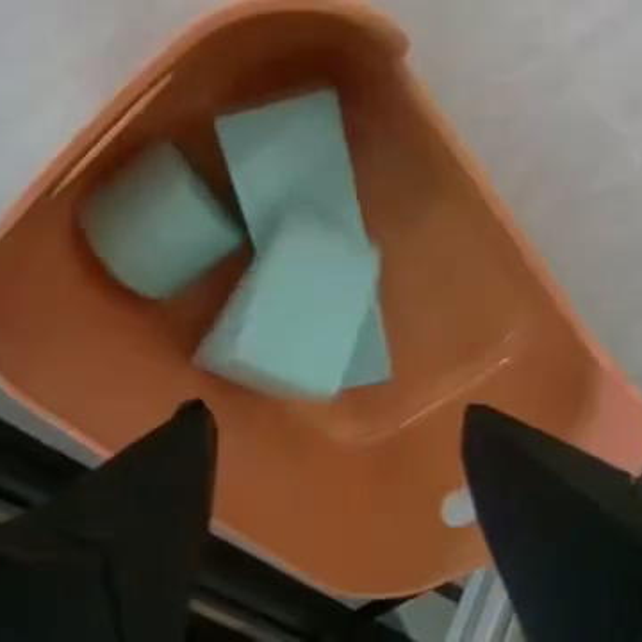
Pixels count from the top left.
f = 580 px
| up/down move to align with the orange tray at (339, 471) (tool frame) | down by 6.1 centimetres |
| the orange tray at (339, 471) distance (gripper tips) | 9.7 centimetres |
